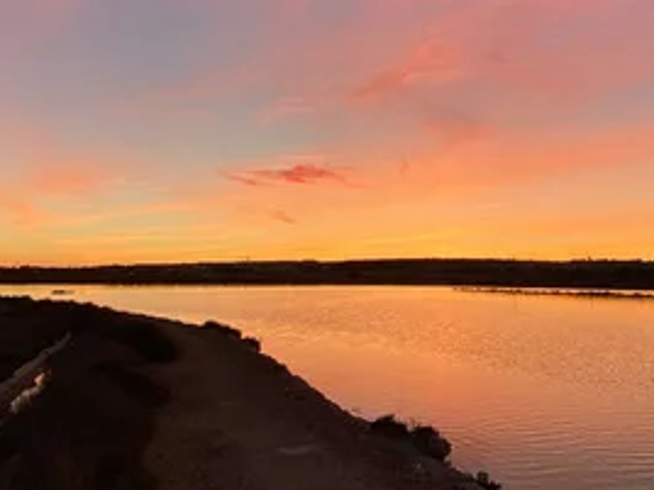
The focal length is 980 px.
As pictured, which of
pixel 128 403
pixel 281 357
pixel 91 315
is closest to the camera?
pixel 128 403

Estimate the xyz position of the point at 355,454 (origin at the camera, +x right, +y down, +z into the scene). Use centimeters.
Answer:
(68, 476, 2272)

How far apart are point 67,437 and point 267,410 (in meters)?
8.76

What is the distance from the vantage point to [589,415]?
29055mm

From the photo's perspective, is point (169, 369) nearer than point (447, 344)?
Yes

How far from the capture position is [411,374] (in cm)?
4303

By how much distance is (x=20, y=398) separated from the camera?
33.6 metres

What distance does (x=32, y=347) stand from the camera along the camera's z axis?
5089 cm

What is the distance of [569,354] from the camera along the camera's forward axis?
154 ft

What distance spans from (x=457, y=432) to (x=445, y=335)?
3437 centimetres

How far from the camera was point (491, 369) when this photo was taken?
42458 millimetres

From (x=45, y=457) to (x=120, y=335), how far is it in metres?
33.5

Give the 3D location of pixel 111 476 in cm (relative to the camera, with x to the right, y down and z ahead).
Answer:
(-419, 454, 2017)

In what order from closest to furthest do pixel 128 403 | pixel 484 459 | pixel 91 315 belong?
pixel 484 459, pixel 128 403, pixel 91 315

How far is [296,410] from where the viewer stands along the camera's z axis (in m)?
29.8

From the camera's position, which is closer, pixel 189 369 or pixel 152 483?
pixel 152 483

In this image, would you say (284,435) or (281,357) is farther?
(281,357)

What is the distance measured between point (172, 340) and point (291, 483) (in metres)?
35.1

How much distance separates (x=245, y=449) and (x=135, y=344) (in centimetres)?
2703

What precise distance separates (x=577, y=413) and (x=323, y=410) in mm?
7681

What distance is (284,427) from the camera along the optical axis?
27.1 metres

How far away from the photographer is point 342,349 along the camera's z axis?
5762 cm

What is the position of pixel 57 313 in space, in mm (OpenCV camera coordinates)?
(-19855, 4998, 75782)
